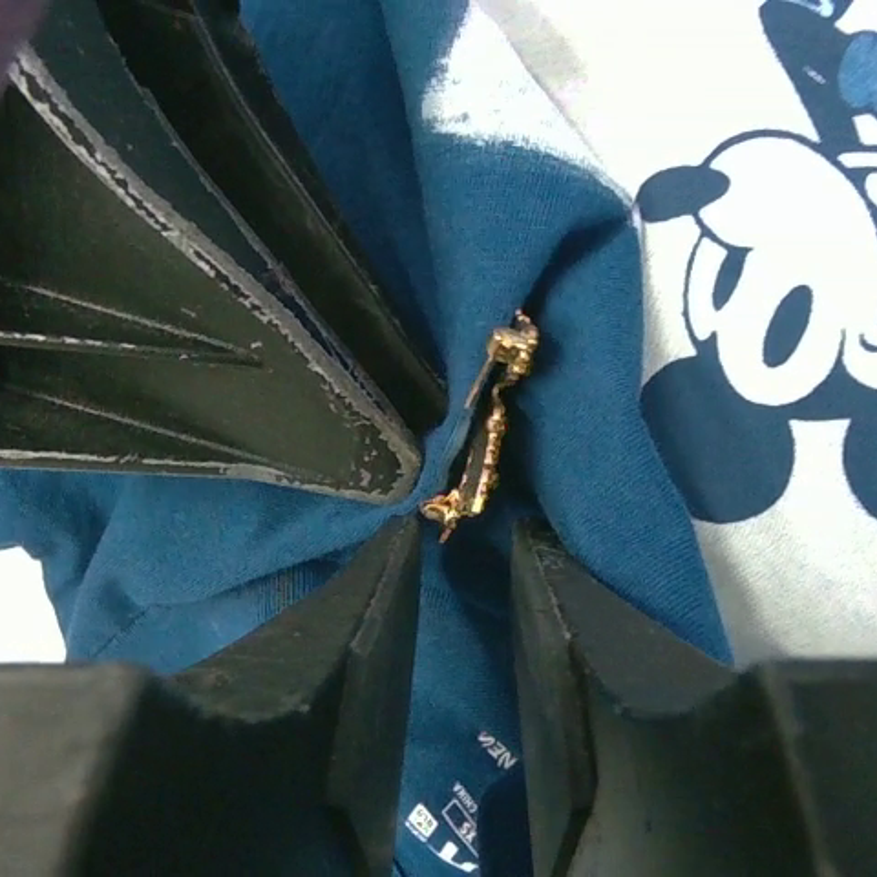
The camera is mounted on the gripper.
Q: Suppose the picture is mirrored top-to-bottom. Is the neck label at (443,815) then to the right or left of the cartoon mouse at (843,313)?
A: Left
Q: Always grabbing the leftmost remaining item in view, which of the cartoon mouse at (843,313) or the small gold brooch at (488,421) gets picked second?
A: The cartoon mouse
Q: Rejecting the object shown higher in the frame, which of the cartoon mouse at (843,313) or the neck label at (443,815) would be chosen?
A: The neck label
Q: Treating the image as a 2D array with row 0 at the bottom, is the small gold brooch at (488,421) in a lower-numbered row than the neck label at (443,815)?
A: No
